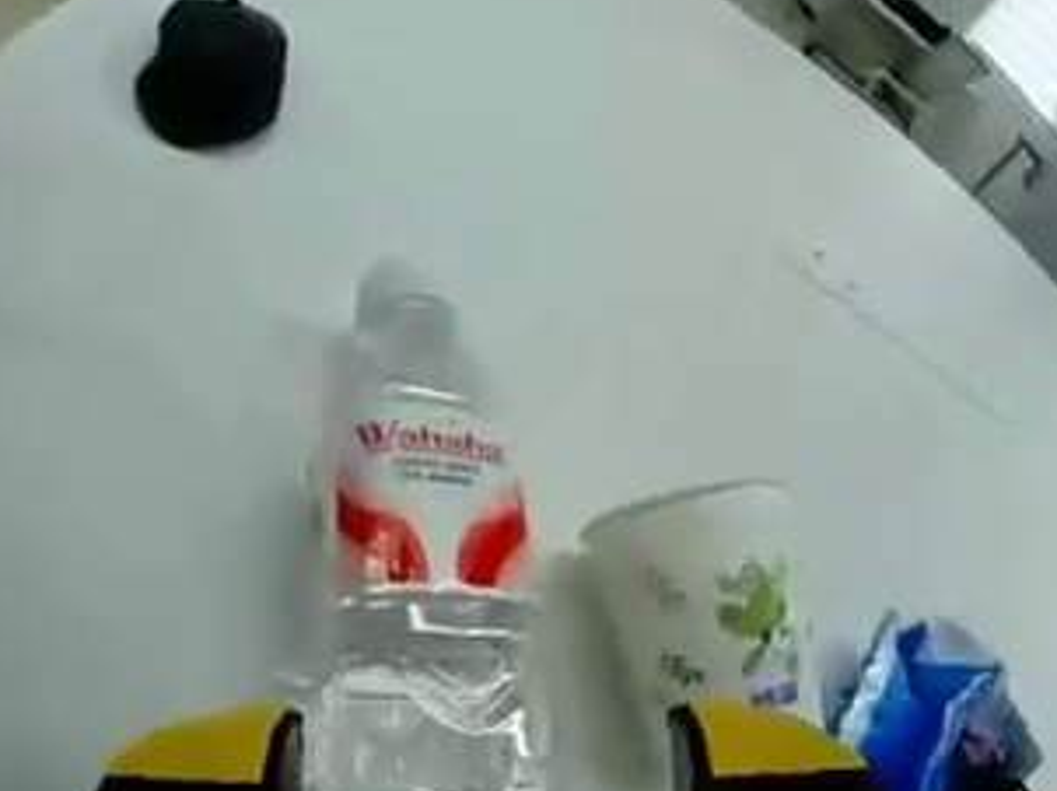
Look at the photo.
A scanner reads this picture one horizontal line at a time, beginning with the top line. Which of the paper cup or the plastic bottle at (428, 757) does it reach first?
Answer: the paper cup
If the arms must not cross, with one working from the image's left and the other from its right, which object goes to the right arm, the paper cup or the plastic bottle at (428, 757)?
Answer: the paper cup
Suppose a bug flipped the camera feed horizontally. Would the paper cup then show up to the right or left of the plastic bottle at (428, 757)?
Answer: left
